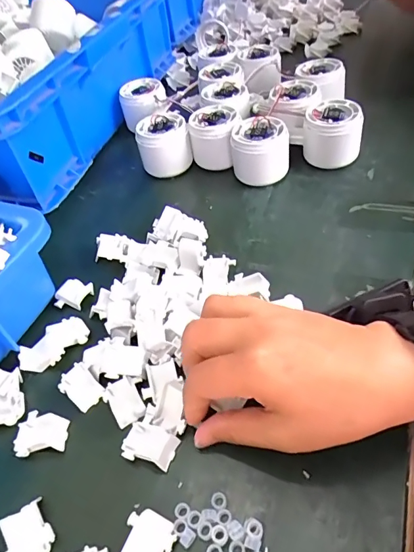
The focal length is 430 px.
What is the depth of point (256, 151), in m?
0.424
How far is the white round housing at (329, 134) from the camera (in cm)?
45.5
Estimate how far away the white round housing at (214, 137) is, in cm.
47.9
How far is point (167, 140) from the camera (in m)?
0.458
